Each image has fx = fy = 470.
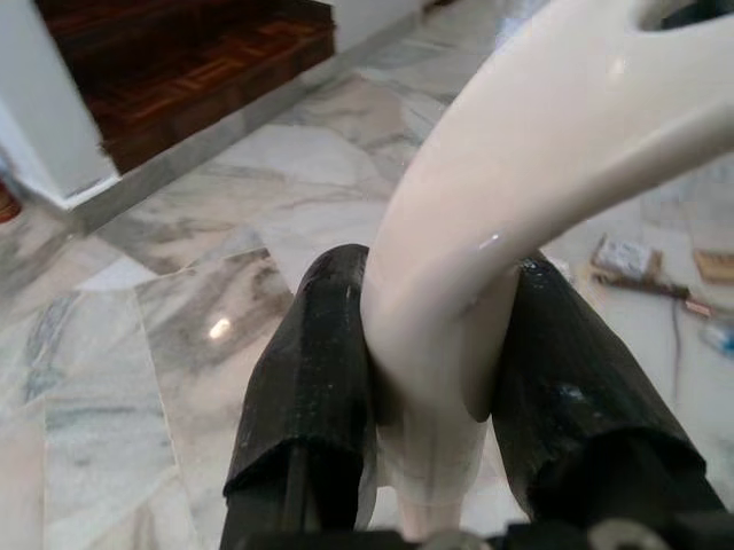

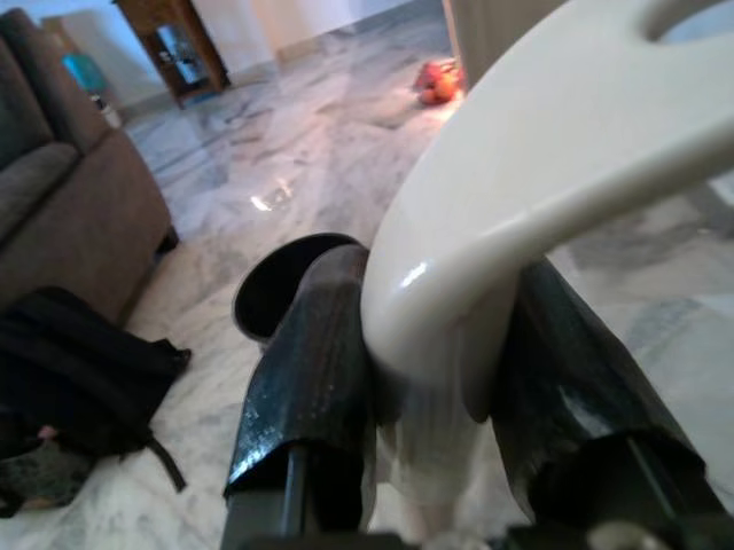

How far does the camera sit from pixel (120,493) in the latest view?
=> Approx. 99.4 cm
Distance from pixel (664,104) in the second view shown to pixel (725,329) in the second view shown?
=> Approx. 100.9 cm
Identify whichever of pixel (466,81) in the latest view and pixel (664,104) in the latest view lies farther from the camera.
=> Pixel (466,81) in the latest view
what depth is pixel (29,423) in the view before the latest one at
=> Approx. 83.8 cm
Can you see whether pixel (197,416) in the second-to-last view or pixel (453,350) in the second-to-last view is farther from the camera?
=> Pixel (197,416) in the second-to-last view
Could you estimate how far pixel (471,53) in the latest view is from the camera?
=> Approx. 114.1 cm
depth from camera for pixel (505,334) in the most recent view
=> Approx. 6.7 cm
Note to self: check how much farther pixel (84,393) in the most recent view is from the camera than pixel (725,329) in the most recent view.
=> Approx. 15.9 cm
